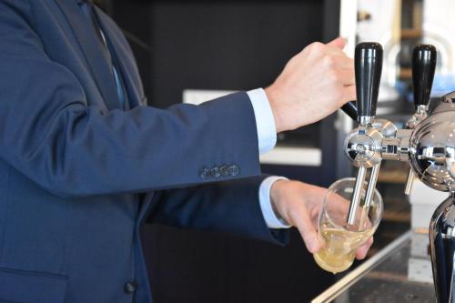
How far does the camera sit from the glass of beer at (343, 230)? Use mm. 1656
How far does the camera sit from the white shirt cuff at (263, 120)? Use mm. 1717
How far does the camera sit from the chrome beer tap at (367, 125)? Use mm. 1408
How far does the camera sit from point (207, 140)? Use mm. 1725
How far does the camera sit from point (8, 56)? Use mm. 1756
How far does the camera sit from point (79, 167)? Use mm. 1724
